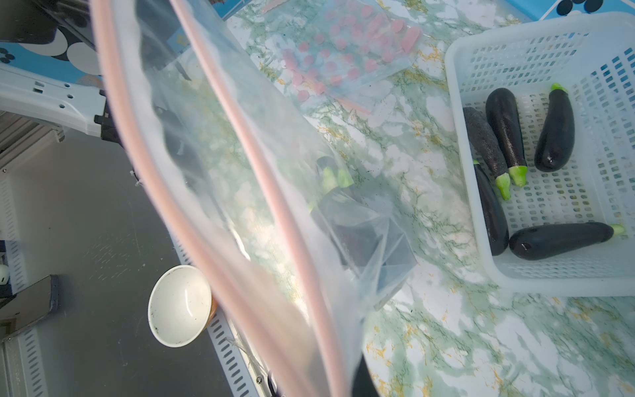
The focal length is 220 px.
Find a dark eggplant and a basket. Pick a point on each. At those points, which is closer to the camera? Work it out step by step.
Dark eggplant: pixel (543, 242), depth ≈ 31.5 cm
Basket: pixel (576, 51), depth ≈ 34.6 cm
Depths: 31.5 < 34.6
Answer: dark eggplant
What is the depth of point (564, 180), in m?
0.373
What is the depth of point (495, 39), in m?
0.340
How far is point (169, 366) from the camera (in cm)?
39.6
